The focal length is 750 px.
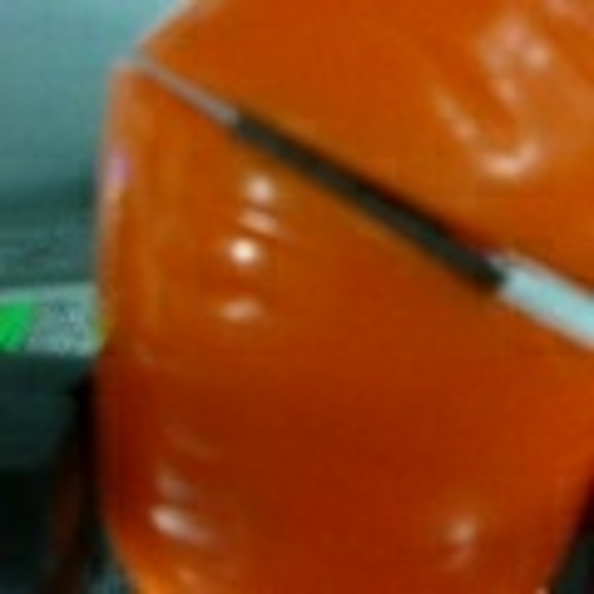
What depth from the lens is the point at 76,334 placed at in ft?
0.735

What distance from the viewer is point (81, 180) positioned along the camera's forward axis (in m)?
0.291

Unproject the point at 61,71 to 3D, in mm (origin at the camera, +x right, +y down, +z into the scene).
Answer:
(-92, -88, 270)

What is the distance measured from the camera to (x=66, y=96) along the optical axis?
10.81 inches

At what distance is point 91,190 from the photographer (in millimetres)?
293

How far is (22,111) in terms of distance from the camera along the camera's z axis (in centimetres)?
27.5

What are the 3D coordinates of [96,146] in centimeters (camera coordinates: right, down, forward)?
(-8.5, -6.6, 28.5)

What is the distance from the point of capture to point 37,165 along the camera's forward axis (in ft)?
0.939

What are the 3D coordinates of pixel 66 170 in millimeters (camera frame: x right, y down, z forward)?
(-97, -57, 289)

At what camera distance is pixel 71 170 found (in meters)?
0.289

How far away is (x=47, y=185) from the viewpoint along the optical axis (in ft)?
0.953

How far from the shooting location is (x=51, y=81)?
10.68 inches
